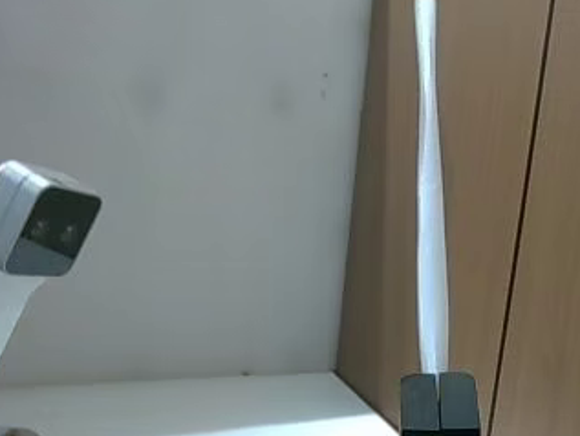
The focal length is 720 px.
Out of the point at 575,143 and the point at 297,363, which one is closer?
the point at 575,143

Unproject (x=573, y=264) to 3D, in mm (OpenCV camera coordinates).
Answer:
(213, 34, 520)

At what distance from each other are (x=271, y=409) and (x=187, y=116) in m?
0.346

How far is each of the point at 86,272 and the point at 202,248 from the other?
131 millimetres

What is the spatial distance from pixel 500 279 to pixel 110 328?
482 mm

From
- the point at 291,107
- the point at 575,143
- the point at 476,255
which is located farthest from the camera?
the point at 291,107

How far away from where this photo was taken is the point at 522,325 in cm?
57.4

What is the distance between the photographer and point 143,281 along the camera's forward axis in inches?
34.25

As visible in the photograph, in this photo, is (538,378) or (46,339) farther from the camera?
(46,339)

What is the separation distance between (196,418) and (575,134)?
0.501 metres

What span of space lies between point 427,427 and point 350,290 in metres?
0.763

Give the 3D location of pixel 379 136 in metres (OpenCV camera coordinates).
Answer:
(0.105, -0.094, 0.842)

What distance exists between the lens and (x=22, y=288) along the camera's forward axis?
1.078ft

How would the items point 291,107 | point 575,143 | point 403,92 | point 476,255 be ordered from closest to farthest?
point 575,143 < point 476,255 < point 403,92 < point 291,107

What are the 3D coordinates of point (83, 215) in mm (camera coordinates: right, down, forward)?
(-88, 0, 327)

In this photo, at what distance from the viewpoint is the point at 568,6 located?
1.782 ft

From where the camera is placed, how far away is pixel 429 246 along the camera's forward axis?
192 millimetres

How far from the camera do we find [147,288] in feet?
2.865

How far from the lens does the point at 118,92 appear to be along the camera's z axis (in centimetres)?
82.4

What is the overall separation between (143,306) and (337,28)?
0.399 m

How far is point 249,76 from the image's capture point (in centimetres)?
85.3

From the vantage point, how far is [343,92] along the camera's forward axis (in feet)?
2.900
